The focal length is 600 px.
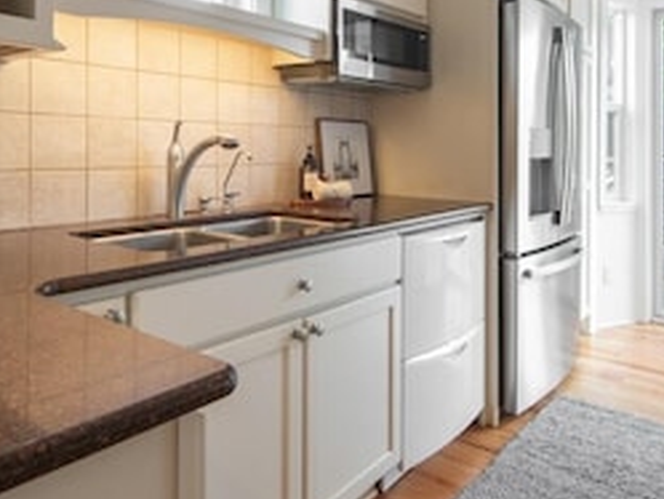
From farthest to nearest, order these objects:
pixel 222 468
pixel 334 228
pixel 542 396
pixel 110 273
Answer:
1. pixel 542 396
2. pixel 334 228
3. pixel 222 468
4. pixel 110 273

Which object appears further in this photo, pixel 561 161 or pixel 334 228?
pixel 561 161

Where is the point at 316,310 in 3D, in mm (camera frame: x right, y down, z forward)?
(-34, 141, 1631)

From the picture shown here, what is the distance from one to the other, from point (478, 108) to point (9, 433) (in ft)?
6.99

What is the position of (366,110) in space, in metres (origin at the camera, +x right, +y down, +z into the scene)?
(0.17, -0.65, 2.66)

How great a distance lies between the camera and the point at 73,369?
0.67 m

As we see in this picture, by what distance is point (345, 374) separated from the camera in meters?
1.76

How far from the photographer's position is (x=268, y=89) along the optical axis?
2237mm

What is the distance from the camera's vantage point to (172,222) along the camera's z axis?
186 centimetres

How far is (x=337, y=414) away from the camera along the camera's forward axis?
5.73 ft

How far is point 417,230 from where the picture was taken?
78.7 inches

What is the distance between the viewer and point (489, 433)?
2.44 metres

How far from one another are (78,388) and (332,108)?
2.05 metres

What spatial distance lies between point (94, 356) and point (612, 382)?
2.74m

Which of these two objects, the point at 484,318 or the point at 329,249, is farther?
the point at 484,318

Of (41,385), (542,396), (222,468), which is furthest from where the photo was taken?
(542,396)

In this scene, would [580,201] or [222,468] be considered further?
[580,201]

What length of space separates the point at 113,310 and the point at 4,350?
460 mm

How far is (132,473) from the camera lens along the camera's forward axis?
64cm

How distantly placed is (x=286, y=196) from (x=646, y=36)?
2.73m

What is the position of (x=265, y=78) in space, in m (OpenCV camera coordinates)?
(-0.24, -0.67, 2.22)

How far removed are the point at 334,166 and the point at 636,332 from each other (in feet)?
7.51

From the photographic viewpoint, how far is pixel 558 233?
2685 millimetres
